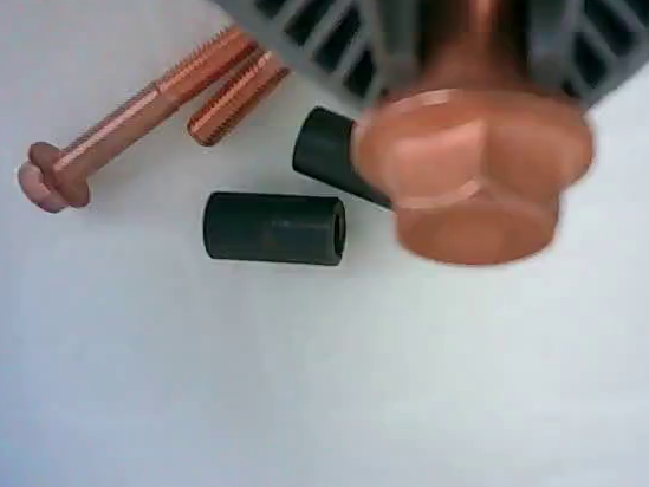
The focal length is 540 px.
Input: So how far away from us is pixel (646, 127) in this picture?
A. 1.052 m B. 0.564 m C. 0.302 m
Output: C. 0.302 m
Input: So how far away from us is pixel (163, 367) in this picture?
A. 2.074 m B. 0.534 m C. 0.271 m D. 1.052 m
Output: C. 0.271 m
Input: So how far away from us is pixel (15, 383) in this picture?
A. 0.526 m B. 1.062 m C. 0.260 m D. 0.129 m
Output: C. 0.260 m
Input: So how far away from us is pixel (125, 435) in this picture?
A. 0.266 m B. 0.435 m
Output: A. 0.266 m
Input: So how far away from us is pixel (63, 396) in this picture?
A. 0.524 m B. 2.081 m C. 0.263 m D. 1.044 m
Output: C. 0.263 m
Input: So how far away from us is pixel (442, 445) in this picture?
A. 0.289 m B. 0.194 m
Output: A. 0.289 m
